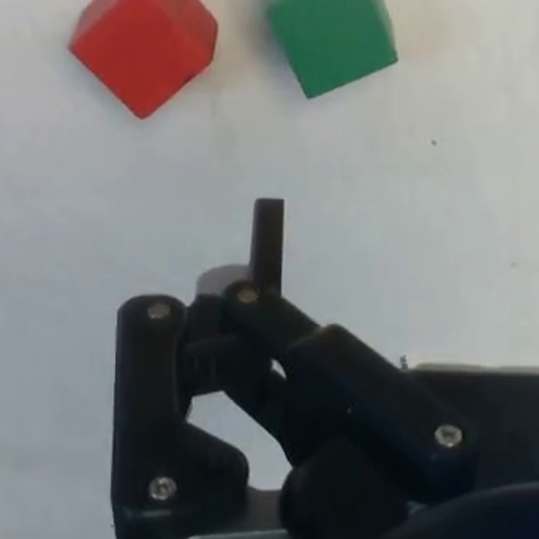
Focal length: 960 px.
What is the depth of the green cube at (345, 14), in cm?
44.7
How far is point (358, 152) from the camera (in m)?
0.552
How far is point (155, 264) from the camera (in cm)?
60.0
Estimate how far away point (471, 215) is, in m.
0.581
